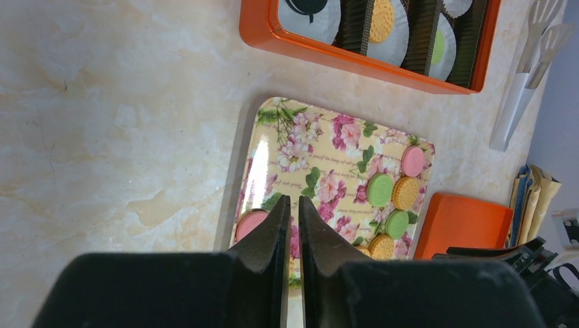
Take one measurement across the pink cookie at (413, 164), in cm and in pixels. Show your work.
Real span ≈ 4.4 cm
Edges: (413, 146), (413, 176)
Span in pixels = 176 - 146 = 30 px
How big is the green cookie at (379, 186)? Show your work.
Real span ≈ 4.5 cm
Edges: (379, 173), (379, 206)
Span in pixels = 206 - 173 = 33 px
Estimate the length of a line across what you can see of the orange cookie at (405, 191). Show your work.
Real span ≈ 4.6 cm
Edges: (400, 209), (410, 178)
Span in pixels = √((410 - 400)² + (209 - 178)²) = 33 px
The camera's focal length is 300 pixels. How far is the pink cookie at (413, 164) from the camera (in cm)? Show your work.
Distance from the camera = focal length × real span / span in pixels = 300 × 4.4 / 30 = 44.0 cm
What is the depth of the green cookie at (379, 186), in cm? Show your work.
Distance from the camera = focal length × real span / span in pixels = 300 × 4.5 / 33 = 40.9 cm
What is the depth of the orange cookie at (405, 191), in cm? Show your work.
Distance from the camera = focal length × real span / span in pixels = 300 × 4.6 / 33 = 41.8 cm
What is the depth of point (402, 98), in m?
0.394
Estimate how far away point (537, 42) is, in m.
0.538
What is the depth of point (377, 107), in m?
0.371
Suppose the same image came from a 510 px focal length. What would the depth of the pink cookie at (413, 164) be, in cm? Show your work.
Distance from the camera = focal length × real span / span in pixels = 510 × 4.4 / 30 = 74.8 cm
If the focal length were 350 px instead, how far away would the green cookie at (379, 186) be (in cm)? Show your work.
Distance from the camera = focal length × real span / span in pixels = 350 × 4.5 / 33 = 47.7 cm
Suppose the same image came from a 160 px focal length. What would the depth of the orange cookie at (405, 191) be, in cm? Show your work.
Distance from the camera = focal length × real span / span in pixels = 160 × 4.6 / 33 = 22.3 cm
